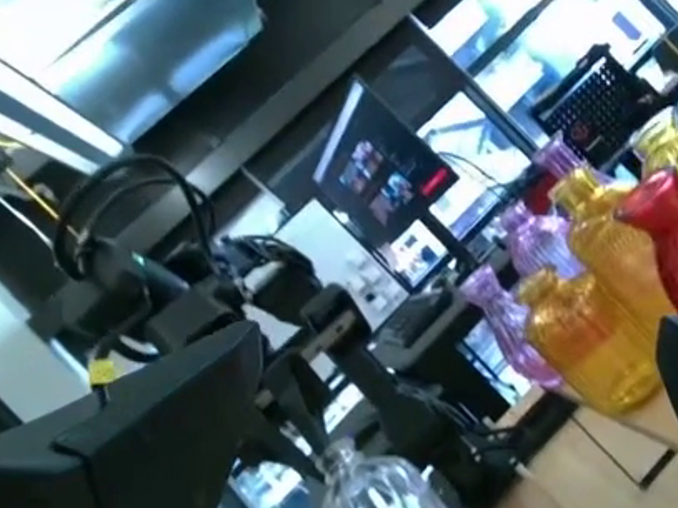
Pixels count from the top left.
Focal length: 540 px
Report the point-to-point distance between the spot at pixel (400, 342) and the spot at pixel (132, 14). (in m) Reply in plain English.

I'd say 2.201 m.

quick check: the spot at pixel (90, 119) or the spot at pixel (420, 363) closer to cam? Reply in plain English.

It looks like the spot at pixel (420, 363) is nearer.

In this picture, how far from the camera is the spot at pixel (157, 395), in m? Reply in plain English.

0.076 m from the camera.

In this picture, how far from the camera is the spot at pixel (132, 14), in m? Reply in plain English.

Depth: 2.605 m.

I want to know how far the spot at pixel (523, 50) is from the camera. (in m) Reply in plain English.

Somewhere near 3.590 m.

The spot at pixel (400, 342) — depth, in m? Reply in plain English.

1.193 m from the camera.

